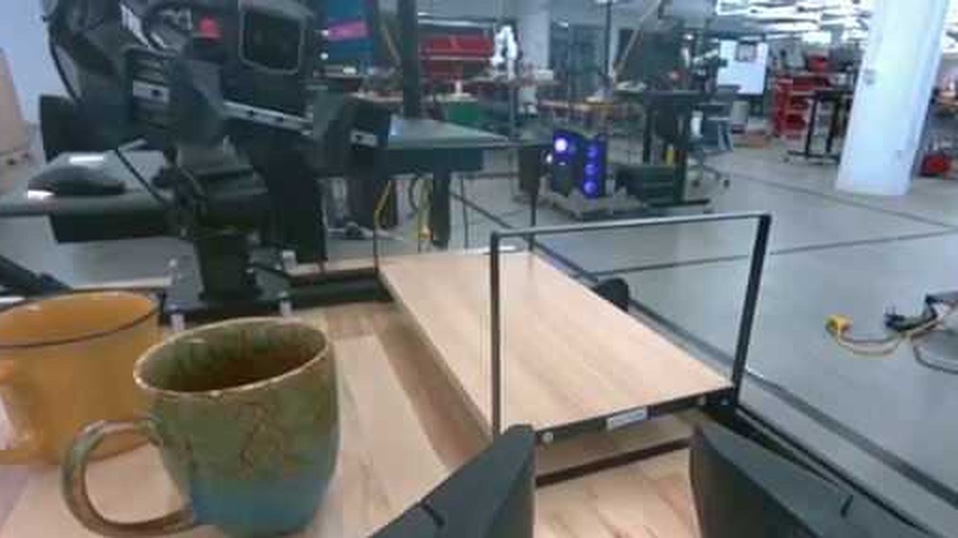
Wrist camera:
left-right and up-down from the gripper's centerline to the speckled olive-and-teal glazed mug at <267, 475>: Left 16.8 cm, then down 12.9 cm
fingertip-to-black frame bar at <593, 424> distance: 32.4 cm
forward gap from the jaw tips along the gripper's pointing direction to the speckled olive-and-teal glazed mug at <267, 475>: 18.8 cm
